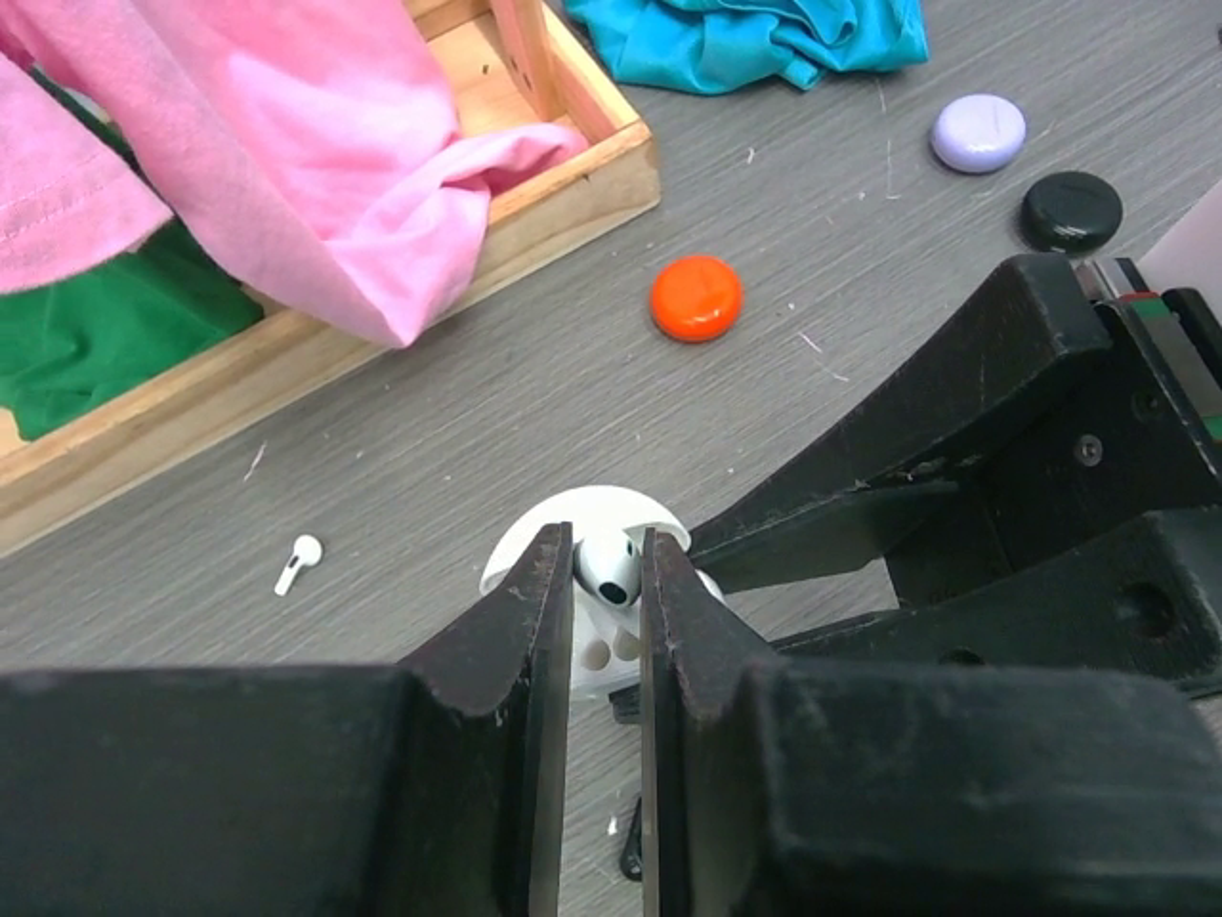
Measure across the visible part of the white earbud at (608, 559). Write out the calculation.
Real size ≈ 1.6 cm
Endpoints: (608, 530), (608, 604)
Apparent size = 604 − 530 = 74 px
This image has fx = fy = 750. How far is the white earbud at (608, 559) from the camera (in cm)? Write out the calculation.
Distance = focal length × real size ÷ apparent size = 750 × 1.6 ÷ 74 = 16.2 cm
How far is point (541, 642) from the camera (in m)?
0.090
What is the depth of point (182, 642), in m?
0.378
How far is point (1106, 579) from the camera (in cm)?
10.9
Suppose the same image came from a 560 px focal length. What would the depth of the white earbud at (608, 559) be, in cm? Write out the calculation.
Distance = focal length × real size ÷ apparent size = 560 × 1.6 ÷ 74 = 12.1 cm
